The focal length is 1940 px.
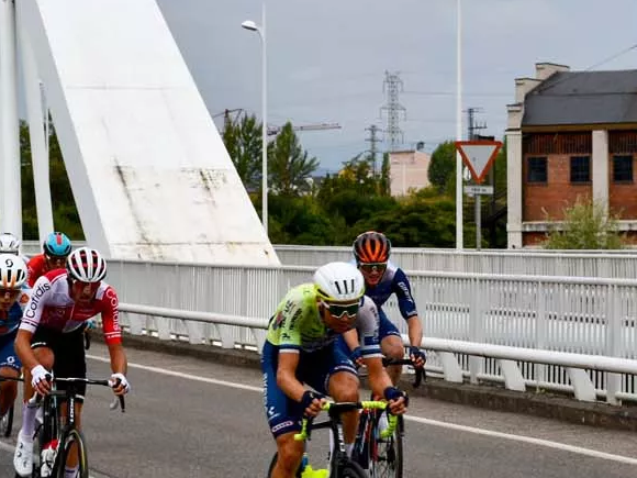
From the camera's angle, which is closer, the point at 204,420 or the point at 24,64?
the point at 204,420

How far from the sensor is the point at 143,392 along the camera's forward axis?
20.1 metres

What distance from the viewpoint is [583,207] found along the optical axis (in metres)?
65.7

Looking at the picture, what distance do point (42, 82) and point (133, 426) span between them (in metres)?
17.4

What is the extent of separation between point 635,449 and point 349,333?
19.7 feet

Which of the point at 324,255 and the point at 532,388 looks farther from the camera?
the point at 324,255

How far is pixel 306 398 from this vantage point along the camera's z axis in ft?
26.2

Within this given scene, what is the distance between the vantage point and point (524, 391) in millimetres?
18595

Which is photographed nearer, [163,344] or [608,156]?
[163,344]

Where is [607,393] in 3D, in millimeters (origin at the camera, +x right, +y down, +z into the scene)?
(2570, 1375, 17150)

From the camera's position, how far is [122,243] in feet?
99.4

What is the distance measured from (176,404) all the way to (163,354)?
322 inches

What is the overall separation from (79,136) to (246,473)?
1863cm

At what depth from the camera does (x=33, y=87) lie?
36.8m

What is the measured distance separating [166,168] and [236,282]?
6.25 meters

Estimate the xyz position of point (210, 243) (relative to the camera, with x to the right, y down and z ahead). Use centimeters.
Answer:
(-174, 7, 3121)

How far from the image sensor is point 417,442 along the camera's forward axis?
1514 cm

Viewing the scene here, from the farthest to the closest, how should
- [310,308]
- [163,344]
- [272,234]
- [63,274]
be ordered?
[272,234] → [163,344] → [63,274] → [310,308]

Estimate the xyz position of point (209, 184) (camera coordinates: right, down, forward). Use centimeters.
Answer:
(-181, -91, 3209)

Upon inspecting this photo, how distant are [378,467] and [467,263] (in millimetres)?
20133

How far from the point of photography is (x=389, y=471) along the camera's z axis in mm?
10976

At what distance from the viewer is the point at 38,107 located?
119 feet

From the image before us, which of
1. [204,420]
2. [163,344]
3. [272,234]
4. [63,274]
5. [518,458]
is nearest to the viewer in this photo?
[63,274]
